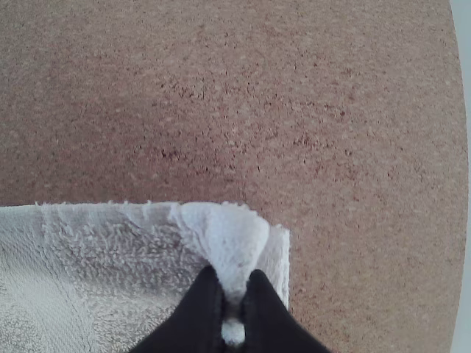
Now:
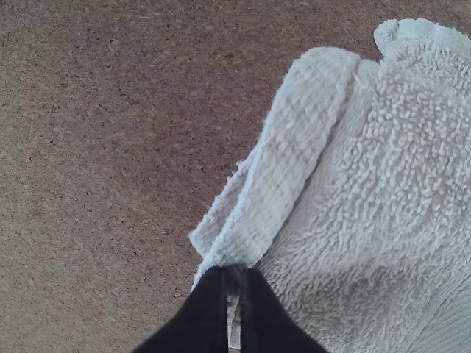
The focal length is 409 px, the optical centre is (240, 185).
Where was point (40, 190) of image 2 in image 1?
out of view
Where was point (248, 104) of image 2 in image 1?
out of view
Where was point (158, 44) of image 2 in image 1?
out of view
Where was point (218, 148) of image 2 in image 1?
out of view
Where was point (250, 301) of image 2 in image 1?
on the gripper
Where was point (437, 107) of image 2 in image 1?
out of view
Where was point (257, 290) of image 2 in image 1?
on the gripper
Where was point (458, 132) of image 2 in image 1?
out of view
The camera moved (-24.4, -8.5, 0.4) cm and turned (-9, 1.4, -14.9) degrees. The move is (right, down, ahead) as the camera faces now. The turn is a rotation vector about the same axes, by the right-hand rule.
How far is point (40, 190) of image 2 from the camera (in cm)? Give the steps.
Match in image 1: out of view, so can't triangulate
Depth by eye: about 13.2 cm
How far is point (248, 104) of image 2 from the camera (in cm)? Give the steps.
Match in image 1: out of view, so can't triangulate
Depth by eye: about 12.6 cm
